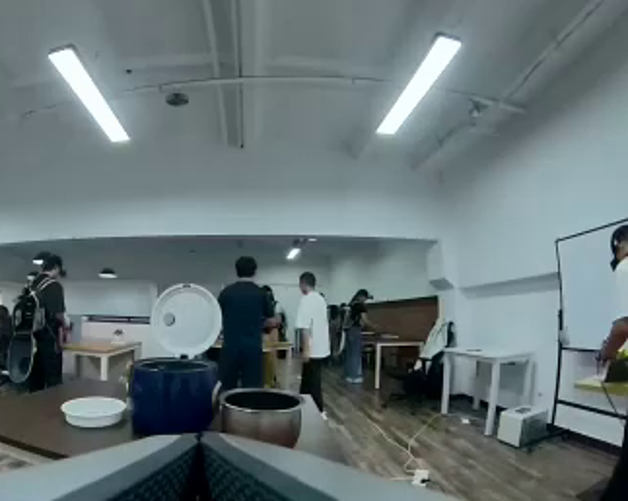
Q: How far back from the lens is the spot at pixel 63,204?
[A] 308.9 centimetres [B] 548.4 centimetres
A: [A]
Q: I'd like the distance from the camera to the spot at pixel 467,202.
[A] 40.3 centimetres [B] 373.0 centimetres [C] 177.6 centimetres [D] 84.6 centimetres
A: [B]
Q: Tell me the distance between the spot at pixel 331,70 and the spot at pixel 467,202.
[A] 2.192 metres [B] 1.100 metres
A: [A]
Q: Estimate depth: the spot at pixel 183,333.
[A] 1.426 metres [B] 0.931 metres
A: [B]
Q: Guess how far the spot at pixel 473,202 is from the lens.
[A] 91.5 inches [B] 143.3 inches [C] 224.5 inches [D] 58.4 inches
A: [B]
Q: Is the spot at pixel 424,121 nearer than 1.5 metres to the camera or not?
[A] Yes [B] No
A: [B]
